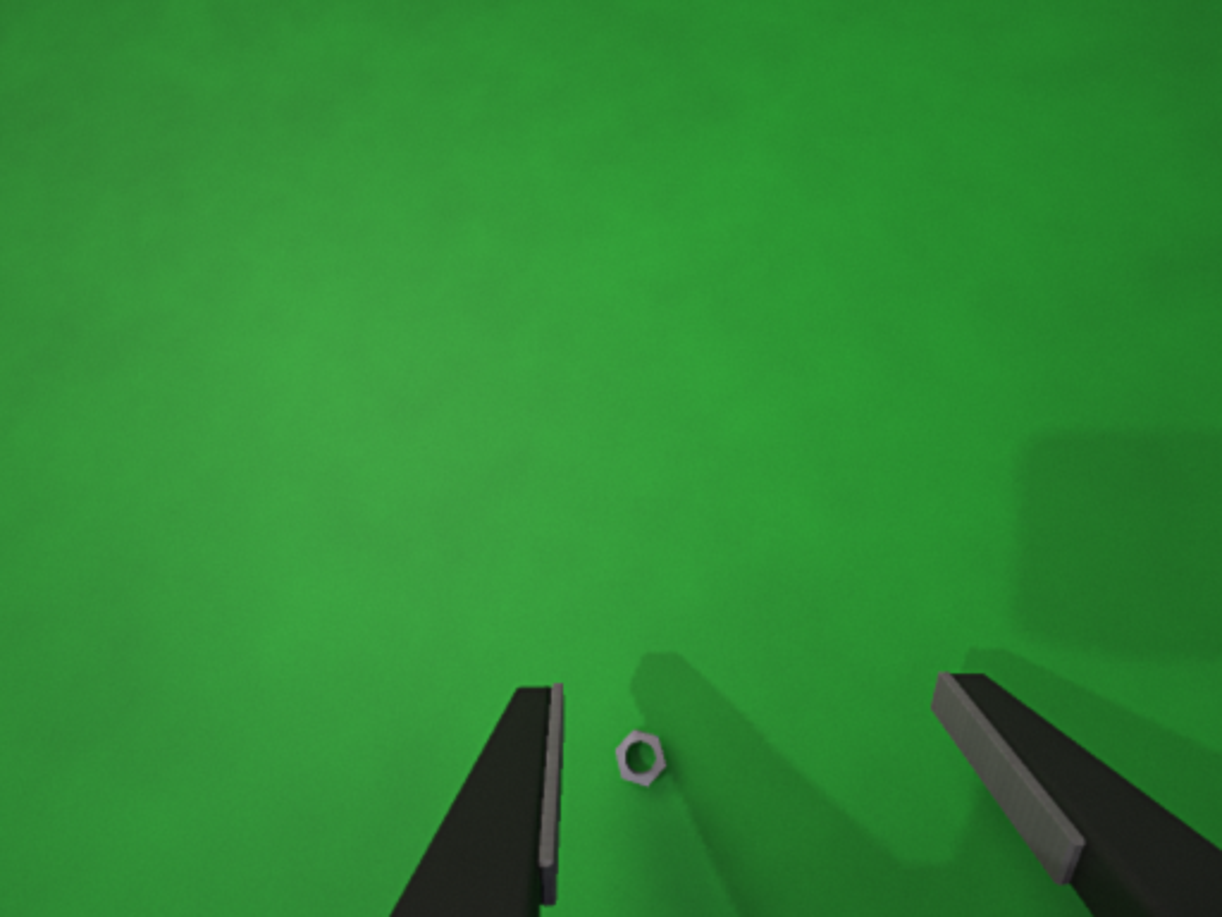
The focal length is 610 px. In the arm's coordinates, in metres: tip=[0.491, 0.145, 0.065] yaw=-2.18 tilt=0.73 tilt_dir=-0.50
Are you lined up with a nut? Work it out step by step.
Nut: at (640, 774)
Spot straight below the gripper: (733, 693)
Gap right in the image ≈ -0.022 m
Gap up in the image ≈ -0.015 m
Image right, in the arm's axes = (cos(yaw), sin(yaw)) = (cos(-2.18), sin(-2.18)) = (-0.572, -0.820)
Image up, in the arm's axes = (-sin(yaw), cos(yaw)) = (0.820, -0.572)
Move = gap right * image right + gap up * image up = -0.022 * (-0.572, -0.820) + (-0.015) * (0.820, -0.572) = (0.000, 0.027) m
Target = tip + move = (0.491, 0.145) + (0.000, 0.027) = (0.491, 0.172) m
Distance to move = sqrt(0.000^2 + 0.027^2) = 0.027 m
Lined up (within 0.02 m)? 0.027 >= 0.02, so no
